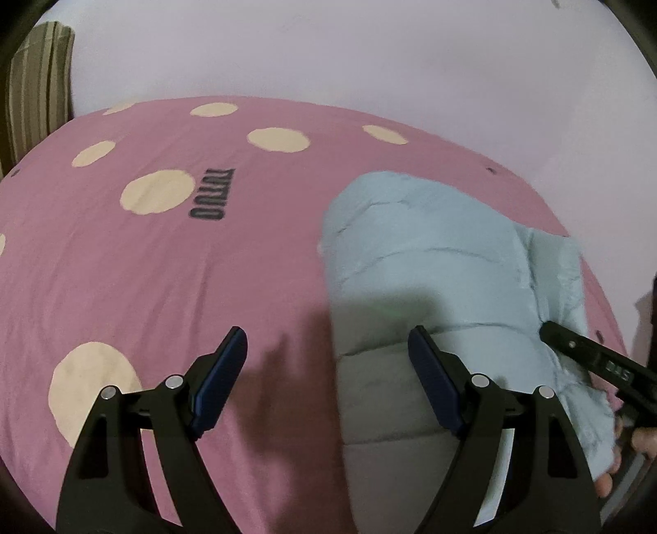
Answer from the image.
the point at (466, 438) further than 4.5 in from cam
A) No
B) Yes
A
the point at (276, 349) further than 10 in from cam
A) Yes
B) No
B
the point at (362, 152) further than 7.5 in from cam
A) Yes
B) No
A
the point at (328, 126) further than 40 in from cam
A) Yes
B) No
B
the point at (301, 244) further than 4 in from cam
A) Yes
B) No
A
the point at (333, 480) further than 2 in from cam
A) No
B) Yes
B
